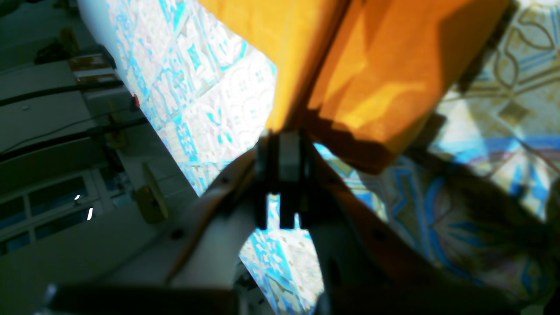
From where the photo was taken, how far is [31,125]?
2.28 meters

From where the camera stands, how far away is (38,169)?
2.25 m

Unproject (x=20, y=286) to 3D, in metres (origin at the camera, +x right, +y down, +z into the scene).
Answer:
(-1.789, 0.865, 1.571)

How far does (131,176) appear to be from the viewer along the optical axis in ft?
7.00

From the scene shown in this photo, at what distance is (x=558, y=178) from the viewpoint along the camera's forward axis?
0.08m

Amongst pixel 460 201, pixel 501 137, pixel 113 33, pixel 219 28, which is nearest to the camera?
pixel 501 137

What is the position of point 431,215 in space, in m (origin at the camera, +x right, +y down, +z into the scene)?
(0.079, 0.030, 0.126)

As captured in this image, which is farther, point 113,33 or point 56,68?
point 56,68

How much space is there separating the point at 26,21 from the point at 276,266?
13.713 feet

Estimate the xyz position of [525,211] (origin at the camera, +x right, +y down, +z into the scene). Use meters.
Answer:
(0.097, 0.021, 0.094)

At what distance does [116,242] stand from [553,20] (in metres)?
2.30

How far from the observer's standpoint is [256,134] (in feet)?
0.79

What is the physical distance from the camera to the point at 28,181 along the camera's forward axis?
2248 millimetres

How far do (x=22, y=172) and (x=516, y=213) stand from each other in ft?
10.82

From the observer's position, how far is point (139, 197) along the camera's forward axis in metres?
1.90

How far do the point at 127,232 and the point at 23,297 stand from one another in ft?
2.32

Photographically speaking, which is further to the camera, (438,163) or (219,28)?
(219,28)

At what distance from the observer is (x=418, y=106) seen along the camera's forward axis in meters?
0.09

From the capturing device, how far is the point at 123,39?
54.3 cm

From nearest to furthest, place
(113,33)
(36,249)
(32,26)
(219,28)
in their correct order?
(219,28)
(113,33)
(36,249)
(32,26)

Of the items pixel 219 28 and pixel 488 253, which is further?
pixel 219 28

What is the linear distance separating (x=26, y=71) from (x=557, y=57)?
3901 mm
